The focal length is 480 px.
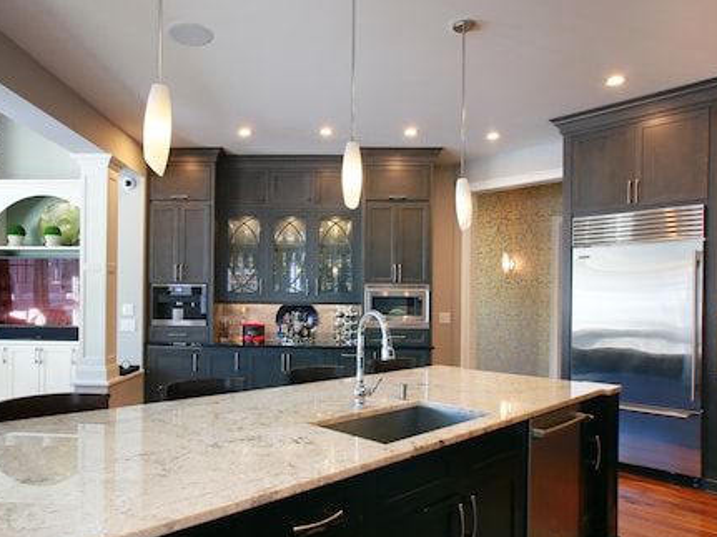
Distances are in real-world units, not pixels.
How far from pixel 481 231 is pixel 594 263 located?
2617 millimetres

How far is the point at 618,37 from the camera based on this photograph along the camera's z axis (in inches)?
118

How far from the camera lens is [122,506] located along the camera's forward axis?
0.96 metres

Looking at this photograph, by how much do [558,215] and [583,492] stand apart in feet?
14.3

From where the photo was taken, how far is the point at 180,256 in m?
4.87

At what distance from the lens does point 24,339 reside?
4959mm

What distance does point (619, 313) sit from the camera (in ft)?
12.8

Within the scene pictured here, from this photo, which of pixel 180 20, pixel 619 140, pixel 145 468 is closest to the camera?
pixel 145 468

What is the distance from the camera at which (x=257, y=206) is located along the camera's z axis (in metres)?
5.15

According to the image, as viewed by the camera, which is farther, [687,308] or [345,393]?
[687,308]

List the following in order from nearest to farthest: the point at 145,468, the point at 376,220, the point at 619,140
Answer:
the point at 145,468 < the point at 619,140 < the point at 376,220

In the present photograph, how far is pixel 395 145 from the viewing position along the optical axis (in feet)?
16.3

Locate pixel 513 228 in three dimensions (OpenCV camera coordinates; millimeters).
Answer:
(2022, -510, 6707)

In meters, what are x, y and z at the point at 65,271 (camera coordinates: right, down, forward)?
(-3.38, 0.04, 5.21)

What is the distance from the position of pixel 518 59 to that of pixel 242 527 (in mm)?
3162

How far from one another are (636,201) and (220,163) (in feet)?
12.6

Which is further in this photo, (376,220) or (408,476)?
(376,220)

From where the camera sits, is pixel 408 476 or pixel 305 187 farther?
pixel 305 187

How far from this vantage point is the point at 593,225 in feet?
13.5

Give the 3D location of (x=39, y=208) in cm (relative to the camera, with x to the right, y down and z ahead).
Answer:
(-380, -71, 539)

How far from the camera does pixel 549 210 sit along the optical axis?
21.2 feet

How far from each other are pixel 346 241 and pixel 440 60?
7.53 ft

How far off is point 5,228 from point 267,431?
5410mm
